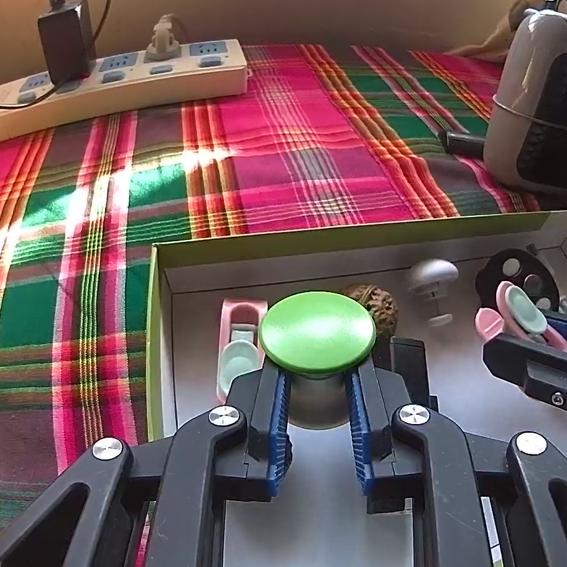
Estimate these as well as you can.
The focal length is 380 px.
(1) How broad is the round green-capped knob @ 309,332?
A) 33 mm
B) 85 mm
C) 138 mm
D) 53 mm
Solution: A) 33 mm
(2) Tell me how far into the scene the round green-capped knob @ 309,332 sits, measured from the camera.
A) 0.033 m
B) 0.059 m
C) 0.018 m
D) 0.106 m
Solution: D) 0.106 m
